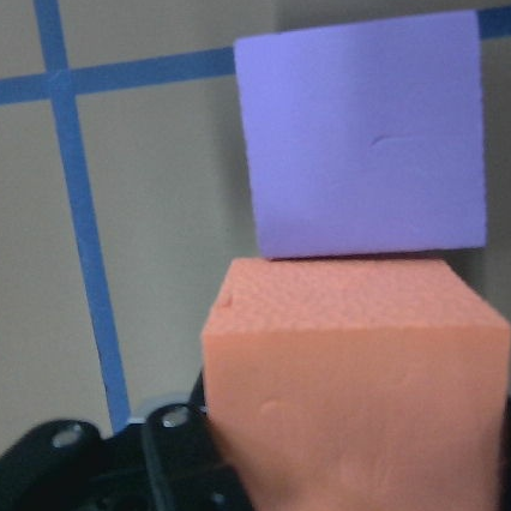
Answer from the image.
In camera coordinates, the orange block seen at (358, 401) has a depth of 4.3 in.
To grasp the purple block seen at (362, 150), the gripper must open about 2.3 in.
Going straight from the purple block seen at (362, 150) to the orange block seen at (358, 401) covers 2.4 in.
The purple block seen at (362, 150) appears at a camera distance of 5.4 in.
